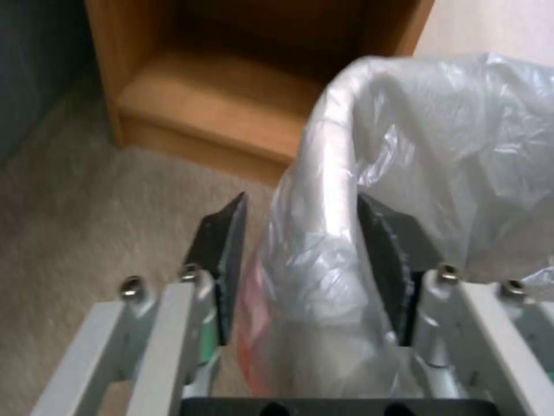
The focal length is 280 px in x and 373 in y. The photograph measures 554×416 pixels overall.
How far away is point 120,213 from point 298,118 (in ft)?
0.977

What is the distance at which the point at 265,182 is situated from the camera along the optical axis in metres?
0.469

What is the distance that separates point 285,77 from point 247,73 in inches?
2.91

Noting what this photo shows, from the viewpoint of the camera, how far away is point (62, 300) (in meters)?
0.334

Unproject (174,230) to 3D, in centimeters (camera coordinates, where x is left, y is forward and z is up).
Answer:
(14.8, 40.7, -2.3)

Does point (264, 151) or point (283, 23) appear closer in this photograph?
point (264, 151)

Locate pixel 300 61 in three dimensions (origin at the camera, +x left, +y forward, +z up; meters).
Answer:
(-0.047, 0.584, 0.229)

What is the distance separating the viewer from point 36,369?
296 mm

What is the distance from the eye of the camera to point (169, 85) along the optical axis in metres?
0.461

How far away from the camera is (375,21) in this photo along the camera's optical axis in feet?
1.495

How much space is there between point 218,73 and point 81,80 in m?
0.255

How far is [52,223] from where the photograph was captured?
14.87 inches

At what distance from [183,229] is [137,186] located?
0.095 meters

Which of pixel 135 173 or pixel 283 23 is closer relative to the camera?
pixel 135 173

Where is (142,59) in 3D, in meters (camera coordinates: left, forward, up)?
(0.224, 0.467, 0.187)

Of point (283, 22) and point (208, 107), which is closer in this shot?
point (208, 107)

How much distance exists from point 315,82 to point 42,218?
18.52 inches

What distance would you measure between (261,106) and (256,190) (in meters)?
0.109

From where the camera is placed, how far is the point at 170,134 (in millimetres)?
443

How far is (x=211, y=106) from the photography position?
45.5 centimetres

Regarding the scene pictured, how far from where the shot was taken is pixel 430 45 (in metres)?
0.617
